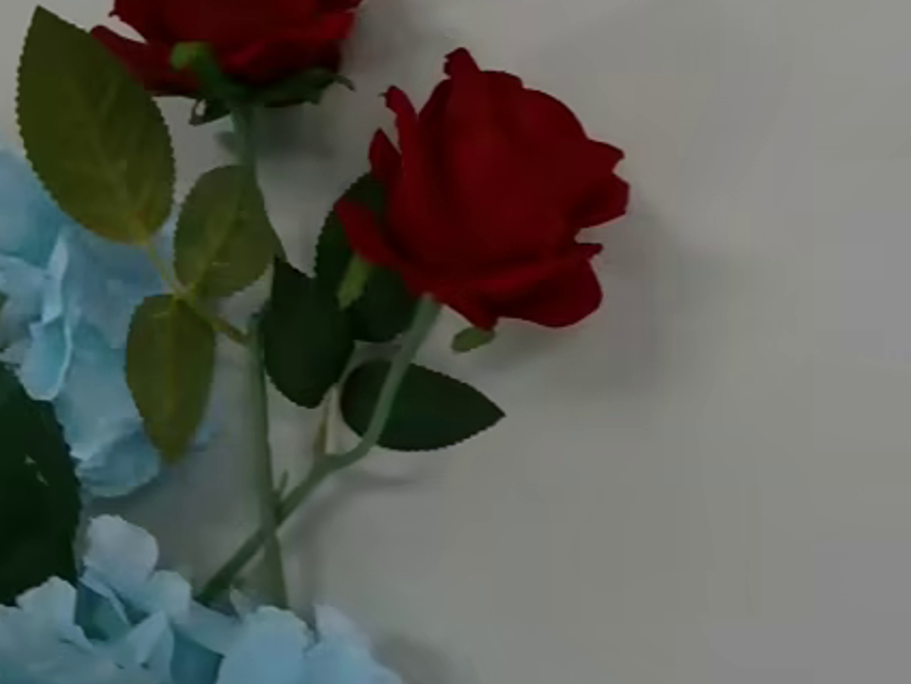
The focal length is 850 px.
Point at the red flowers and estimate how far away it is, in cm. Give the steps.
Pixel: (493, 188)
Endpoints: (435, 303), (548, 98)
Span in pixels = sqrt((548 - 435)^2 + (303 - 98)^2) = 234 px
True span ≈ 6.2 cm
Depth = focal length * true span / span in pixels = 850 * 6.2 / 234 = 22.5 cm
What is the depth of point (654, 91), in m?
0.276
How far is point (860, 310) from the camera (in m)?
0.253
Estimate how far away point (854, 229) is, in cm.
25.5
